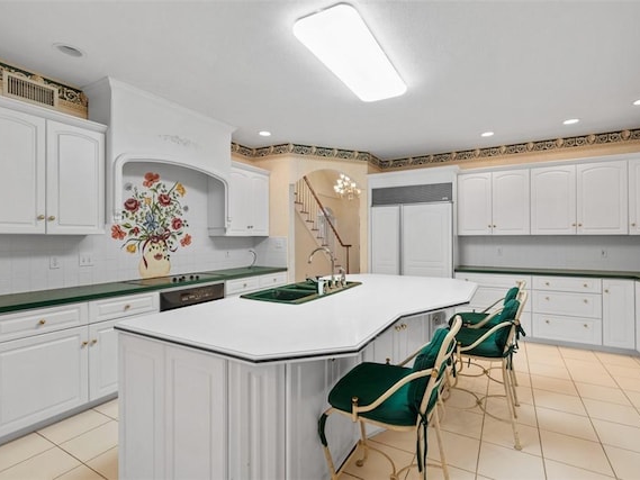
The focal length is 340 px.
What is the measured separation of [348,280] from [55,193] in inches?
98.7

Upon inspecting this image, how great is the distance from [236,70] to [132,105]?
107cm

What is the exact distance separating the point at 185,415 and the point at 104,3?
225cm

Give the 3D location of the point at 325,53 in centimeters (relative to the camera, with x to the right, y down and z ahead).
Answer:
(4, -127, 228)

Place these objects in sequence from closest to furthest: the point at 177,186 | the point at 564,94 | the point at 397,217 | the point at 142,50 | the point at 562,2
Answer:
the point at 562,2 < the point at 142,50 < the point at 564,94 < the point at 177,186 < the point at 397,217

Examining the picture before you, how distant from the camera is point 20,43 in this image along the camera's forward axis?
235 centimetres

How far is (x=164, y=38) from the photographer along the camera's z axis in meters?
2.28

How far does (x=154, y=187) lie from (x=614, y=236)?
5.52m

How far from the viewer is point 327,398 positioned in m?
1.63

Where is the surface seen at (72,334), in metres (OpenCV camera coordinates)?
(-1.78, 0.68, 2.48)

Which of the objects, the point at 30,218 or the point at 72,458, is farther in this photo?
the point at 30,218

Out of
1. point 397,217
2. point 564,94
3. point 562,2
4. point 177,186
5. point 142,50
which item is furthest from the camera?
point 397,217

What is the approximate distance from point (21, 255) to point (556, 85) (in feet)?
15.0

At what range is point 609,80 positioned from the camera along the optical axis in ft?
8.92

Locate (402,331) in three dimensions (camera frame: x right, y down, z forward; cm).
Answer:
(58, 64, 234)

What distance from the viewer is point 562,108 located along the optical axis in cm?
332

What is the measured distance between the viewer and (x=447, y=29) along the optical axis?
6.89 feet

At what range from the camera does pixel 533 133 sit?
4.11 m

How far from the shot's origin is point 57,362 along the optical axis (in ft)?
7.90

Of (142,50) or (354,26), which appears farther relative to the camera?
(142,50)

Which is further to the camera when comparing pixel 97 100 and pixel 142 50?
pixel 97 100

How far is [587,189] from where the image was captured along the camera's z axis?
3.97 m

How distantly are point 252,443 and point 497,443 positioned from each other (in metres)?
1.64
